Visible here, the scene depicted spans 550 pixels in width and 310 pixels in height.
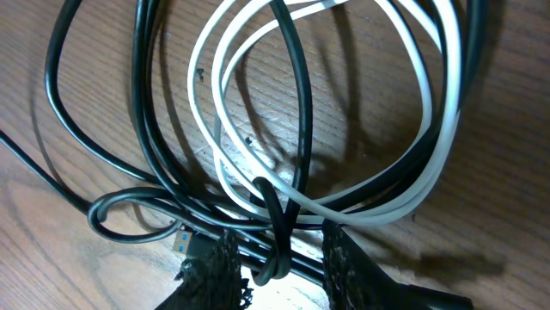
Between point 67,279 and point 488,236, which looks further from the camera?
point 67,279

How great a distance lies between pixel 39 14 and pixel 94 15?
45mm

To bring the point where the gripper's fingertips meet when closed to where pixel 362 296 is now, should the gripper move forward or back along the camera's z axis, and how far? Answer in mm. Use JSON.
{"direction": "back", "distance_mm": 35}

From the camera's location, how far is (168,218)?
0.502 feet

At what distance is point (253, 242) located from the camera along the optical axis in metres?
0.126

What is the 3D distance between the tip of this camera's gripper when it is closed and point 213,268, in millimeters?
26

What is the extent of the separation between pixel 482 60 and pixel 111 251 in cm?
21.2

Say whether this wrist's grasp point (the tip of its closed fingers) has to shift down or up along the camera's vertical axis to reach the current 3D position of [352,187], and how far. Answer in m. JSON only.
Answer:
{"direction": "up", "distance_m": 0.022}

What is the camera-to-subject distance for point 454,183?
0.101 metres

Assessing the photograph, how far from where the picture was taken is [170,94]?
138 mm

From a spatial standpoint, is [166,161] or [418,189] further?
[166,161]

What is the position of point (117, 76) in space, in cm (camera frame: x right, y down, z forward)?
(-8.3, -4.1, 14.8)

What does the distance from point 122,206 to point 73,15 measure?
0.108m

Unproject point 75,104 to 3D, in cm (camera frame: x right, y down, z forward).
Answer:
(-11.7, -2.9, 16.4)

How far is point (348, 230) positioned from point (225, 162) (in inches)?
2.34

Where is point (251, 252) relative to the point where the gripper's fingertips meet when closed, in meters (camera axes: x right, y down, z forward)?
(-0.009, 0.009, 0.029)

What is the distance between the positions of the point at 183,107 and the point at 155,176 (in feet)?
0.139

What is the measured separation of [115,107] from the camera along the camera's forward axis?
0.501 feet

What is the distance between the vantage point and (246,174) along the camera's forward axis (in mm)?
129

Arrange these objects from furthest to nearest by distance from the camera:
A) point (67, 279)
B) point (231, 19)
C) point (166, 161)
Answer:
1. point (67, 279)
2. point (166, 161)
3. point (231, 19)

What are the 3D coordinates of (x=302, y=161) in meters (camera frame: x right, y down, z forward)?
(0.011, 0.003, 0.102)

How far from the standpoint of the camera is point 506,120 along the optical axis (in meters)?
0.092

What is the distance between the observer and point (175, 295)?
6.1cm

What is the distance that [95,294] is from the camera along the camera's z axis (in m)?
0.188

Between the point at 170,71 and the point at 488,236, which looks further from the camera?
the point at 170,71

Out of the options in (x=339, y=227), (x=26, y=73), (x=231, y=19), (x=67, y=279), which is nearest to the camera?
(x=339, y=227)

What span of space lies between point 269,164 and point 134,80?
0.077 m
